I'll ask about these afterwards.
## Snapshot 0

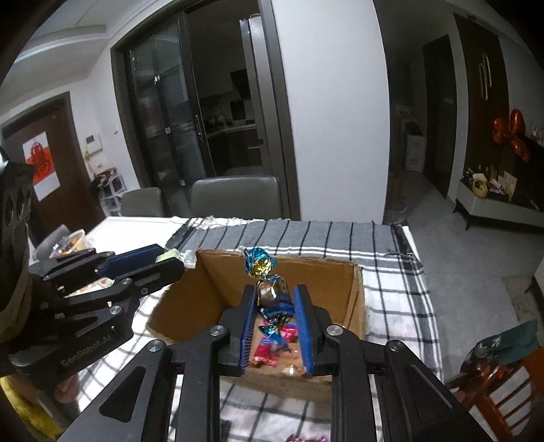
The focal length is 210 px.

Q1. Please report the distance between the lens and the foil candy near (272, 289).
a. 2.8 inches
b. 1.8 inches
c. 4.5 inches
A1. c

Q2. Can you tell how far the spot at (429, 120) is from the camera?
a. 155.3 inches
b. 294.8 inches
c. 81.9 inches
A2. c

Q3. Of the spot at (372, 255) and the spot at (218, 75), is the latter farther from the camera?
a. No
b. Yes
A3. b

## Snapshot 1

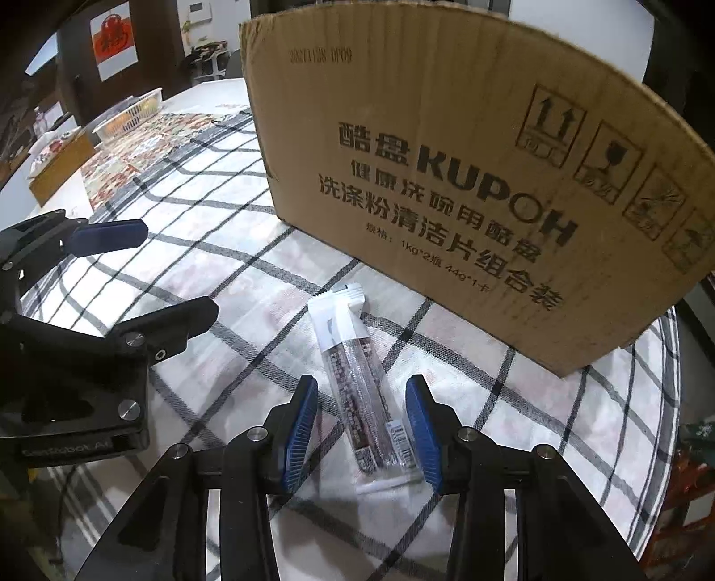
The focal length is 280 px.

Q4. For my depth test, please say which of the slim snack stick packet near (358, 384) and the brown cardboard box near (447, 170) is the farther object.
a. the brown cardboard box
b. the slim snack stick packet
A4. b

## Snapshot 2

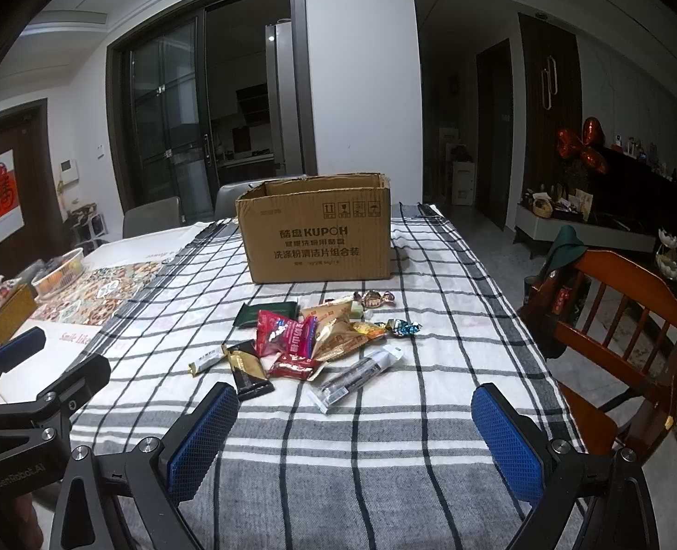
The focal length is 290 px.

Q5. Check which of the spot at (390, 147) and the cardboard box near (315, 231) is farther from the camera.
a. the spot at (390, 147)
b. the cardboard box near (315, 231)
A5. a

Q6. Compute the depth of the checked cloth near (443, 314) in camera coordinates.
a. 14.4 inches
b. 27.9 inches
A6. a

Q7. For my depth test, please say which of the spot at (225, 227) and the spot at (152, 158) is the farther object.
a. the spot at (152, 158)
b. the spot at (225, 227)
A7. a

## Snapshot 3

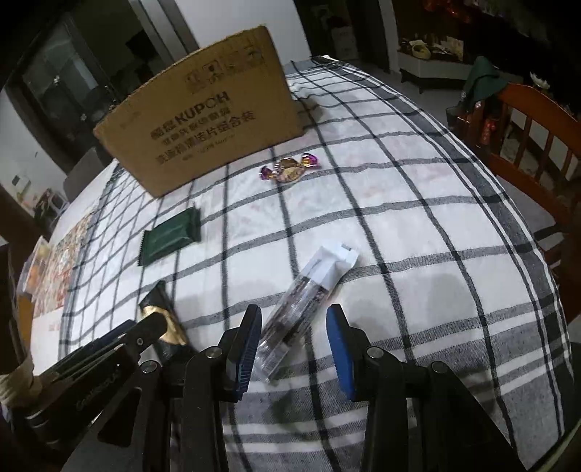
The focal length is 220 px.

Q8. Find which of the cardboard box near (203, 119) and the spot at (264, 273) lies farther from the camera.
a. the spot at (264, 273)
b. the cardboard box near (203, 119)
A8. b

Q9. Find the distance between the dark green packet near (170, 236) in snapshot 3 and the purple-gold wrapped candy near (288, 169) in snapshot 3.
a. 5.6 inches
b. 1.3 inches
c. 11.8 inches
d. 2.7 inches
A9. a

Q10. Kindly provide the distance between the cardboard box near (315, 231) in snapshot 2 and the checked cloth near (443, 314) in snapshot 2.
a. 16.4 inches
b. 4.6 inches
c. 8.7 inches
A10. c

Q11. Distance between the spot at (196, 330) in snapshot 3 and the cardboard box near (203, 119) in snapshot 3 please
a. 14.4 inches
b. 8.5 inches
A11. b

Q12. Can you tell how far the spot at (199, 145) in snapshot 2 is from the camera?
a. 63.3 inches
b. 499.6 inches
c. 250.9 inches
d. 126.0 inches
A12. a

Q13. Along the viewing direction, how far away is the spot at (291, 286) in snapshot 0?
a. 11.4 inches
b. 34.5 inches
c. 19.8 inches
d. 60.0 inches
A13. a

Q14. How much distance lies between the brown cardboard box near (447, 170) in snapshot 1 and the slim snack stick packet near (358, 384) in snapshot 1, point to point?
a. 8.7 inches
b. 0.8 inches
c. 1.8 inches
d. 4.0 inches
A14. d

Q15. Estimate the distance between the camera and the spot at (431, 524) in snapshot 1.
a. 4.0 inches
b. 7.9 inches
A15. a

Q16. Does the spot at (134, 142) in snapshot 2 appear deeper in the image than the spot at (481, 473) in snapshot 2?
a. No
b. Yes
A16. b

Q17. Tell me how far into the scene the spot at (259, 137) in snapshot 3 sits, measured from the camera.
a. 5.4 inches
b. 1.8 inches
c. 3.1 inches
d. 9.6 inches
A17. d

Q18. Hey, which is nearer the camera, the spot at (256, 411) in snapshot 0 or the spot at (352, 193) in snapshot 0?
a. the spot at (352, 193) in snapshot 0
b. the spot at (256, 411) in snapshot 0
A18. b

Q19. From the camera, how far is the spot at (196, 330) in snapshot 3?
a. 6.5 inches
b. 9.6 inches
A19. a

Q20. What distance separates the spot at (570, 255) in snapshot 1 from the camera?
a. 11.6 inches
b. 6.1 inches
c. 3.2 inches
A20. c

